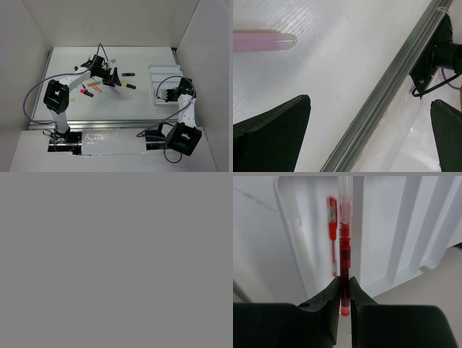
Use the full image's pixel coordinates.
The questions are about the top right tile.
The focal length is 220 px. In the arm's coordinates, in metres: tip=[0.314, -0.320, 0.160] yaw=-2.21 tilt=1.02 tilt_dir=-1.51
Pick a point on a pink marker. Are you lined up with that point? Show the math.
Pink marker: pixel (245, 42)
Spot straight below the gripper: (266, 66)
Offset right in the picture ~ -0.023 m
Offset up in the picture ~ 0.029 m
Picture right, in the arm's axes = (cos(yaw), sin(yaw)) = (cos(-2.21), sin(-2.21)) = (-0.597, -0.803)
Picture up, in the arm's axes = (-sin(yaw), cos(yaw)) = (0.803, -0.597)
Move = offset right * picture right + offset up * picture up = -0.023 * (-0.597, -0.803) + 0.029 * (0.803, -0.597) = (0.037, 0.001) m
Target = tip + move = (0.314, -0.320) + (0.037, 0.001) = (0.351, -0.319) m
Distance to move = sqrt(0.037**2 + 0.001**2) = 0.037 m
Lined up (within 0.02 m)? 0.037 >= 0.02, so no
